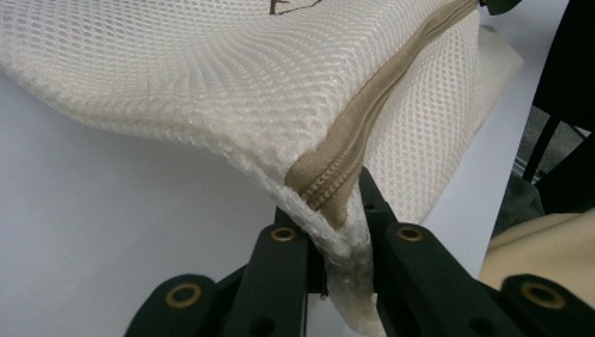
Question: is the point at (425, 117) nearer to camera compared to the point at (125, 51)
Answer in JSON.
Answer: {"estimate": false}

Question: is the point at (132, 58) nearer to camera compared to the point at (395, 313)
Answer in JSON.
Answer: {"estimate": false}

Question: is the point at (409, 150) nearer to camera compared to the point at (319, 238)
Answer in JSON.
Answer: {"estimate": false}

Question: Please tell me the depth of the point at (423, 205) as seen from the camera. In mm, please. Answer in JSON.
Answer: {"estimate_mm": 131}

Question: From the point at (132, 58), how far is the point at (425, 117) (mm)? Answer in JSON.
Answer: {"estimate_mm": 134}

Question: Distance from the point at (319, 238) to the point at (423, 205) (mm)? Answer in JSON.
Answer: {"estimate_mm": 77}

